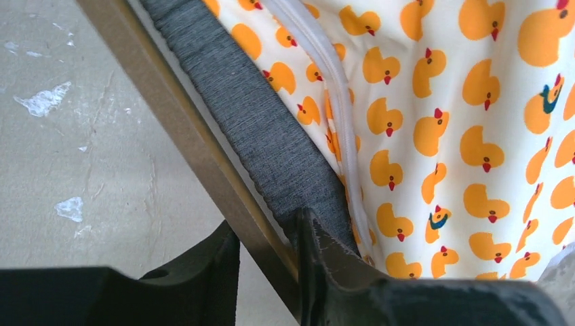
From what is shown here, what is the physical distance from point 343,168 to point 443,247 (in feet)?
0.24

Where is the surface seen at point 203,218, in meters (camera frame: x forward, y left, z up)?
(0.219, 0.066, -0.040)

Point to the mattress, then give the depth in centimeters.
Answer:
(441, 136), 15.1 centimeters

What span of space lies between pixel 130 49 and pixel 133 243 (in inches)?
6.18

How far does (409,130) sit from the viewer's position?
0.15m

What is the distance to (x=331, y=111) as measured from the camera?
16.2 cm

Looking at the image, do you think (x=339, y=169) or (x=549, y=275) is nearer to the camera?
(x=339, y=169)

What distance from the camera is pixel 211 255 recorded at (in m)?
0.09

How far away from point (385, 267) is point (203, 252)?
0.381 feet

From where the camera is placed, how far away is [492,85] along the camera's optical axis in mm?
139

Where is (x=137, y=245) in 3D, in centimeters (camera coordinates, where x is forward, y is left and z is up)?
(20.9, 11.2, -5.8)

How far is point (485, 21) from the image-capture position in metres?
0.14

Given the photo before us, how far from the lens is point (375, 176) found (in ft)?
0.53

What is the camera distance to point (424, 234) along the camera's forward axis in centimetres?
16.0

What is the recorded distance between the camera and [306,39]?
150 millimetres

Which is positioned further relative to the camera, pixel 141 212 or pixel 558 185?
pixel 141 212

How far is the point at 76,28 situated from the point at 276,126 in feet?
0.46

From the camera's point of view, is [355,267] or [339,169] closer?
[355,267]
